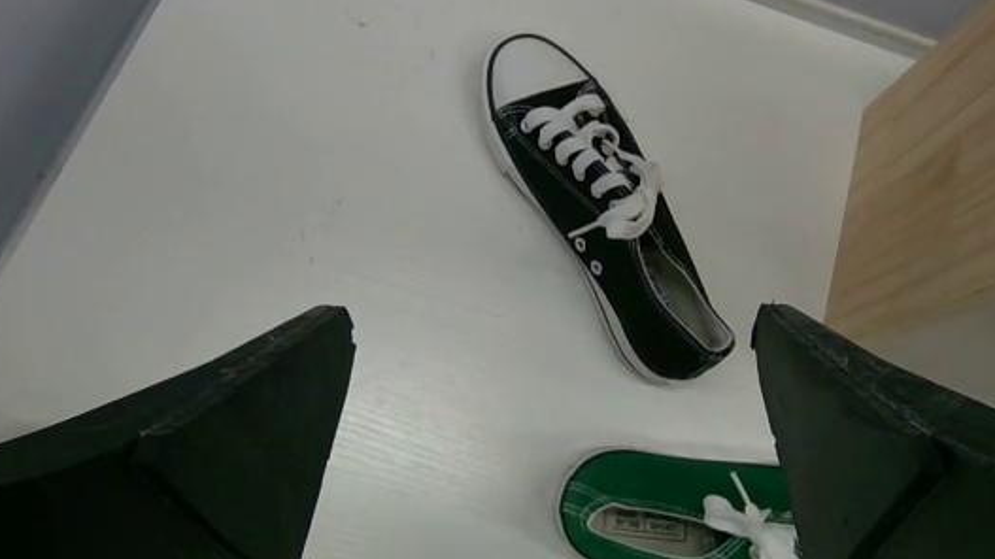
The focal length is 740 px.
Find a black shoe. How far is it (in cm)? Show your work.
Position in the image: (561, 140)
Edges: (498, 43), (707, 367)
Span in pixels = √((707 − 498)² + (367 − 43)²) = 386 px
Actual span ≈ 24.5 cm
Distance = focal length × actual span / span in pixels = 740 × 24.5 / 386 = 47.0 cm
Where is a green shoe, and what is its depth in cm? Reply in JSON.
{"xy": [708, 524], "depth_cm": 36.8}
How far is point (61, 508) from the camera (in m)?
0.067
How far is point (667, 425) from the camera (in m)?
0.462
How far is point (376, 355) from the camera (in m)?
0.444
